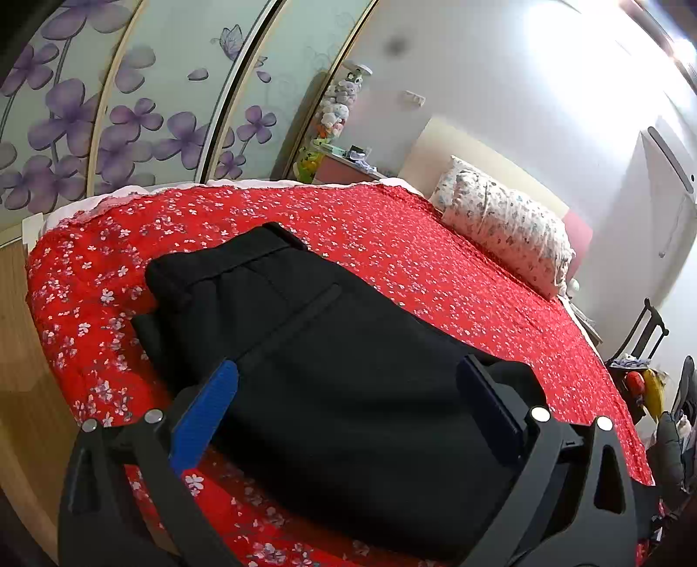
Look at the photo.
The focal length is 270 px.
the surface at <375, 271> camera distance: 43.3 cm
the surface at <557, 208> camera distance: 142.2 cm
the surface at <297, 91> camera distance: 157.9 cm
